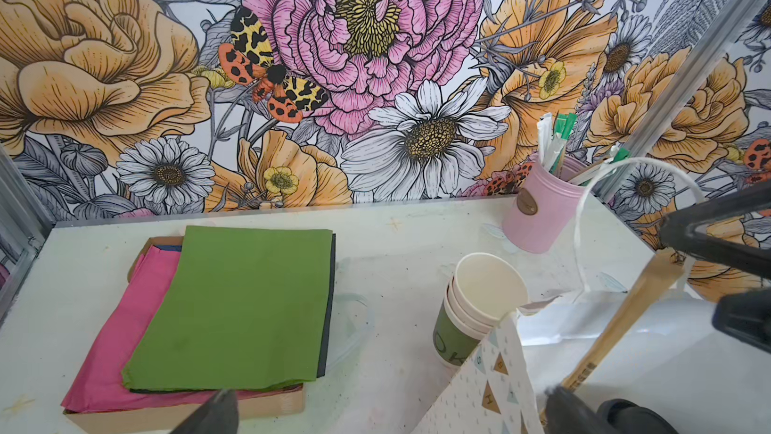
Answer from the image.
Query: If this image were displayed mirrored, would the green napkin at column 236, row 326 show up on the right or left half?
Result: right
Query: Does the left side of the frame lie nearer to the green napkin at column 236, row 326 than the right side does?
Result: yes
